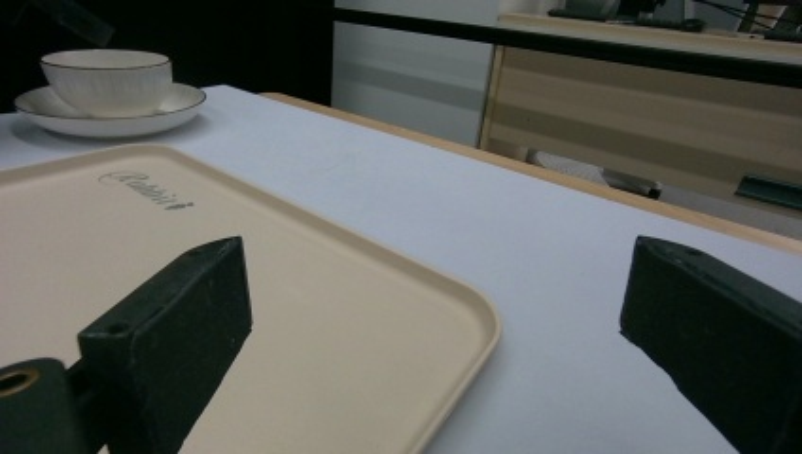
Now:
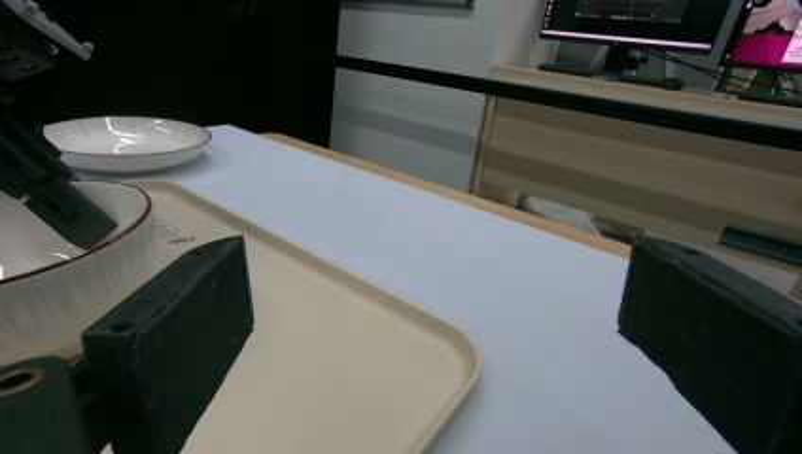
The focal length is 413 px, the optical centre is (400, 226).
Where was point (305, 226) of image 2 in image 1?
[309, 187]
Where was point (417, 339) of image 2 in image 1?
[431, 302]
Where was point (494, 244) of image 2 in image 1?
[508, 201]
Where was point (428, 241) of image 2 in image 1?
[438, 199]
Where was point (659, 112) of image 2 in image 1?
[678, 56]
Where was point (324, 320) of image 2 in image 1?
[332, 285]
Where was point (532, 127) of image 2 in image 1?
[541, 78]
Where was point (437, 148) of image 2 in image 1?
[443, 104]
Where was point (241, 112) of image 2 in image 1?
[238, 73]
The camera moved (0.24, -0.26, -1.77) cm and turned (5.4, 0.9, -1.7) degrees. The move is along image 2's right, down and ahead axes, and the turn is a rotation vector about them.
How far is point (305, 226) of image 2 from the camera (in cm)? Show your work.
Match in image 1: (309, 187)
Lens distortion: small
Corrected for the turn = (309, 187) rotated by (-5.4, -0.9, 1.7) degrees = (303, 223)
Shift in y = 223 - 226 = -3 px, too small to triangulate
Estimated depth ≈ 38.0 cm
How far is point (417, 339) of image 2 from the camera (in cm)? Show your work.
Match in image 1: (431, 302)
Lens distortion: small
Corrected for the turn = (431, 302) rotated by (-5.4, -0.9, 1.7) degrees = (422, 344)
Shift in x = 422 - 417 = 5 px, too small to triangulate
Estimated depth ≈ 24.8 cm
